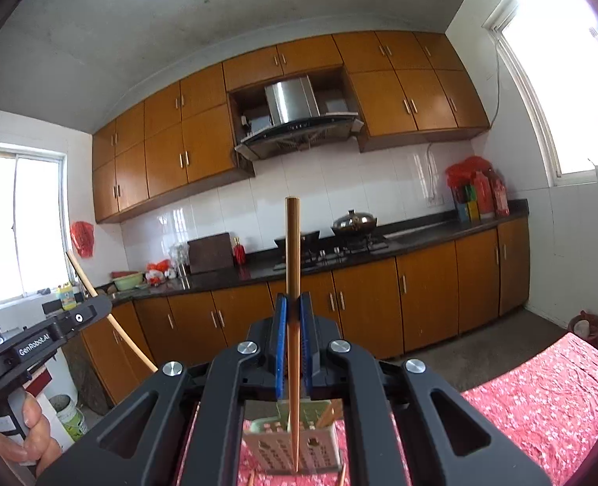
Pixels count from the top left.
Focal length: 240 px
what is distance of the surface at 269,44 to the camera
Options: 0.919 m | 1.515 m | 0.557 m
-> 1.515 m
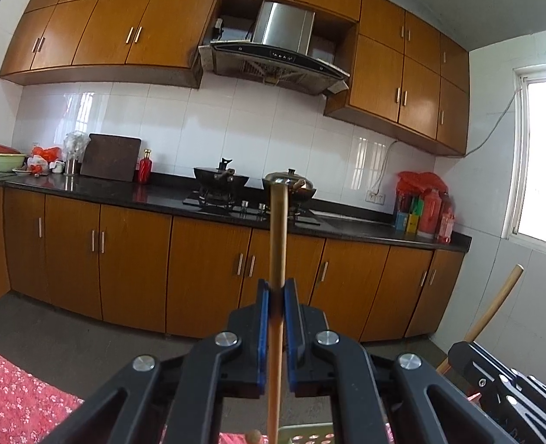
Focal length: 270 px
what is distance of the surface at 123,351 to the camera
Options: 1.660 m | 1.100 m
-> 1.100 m
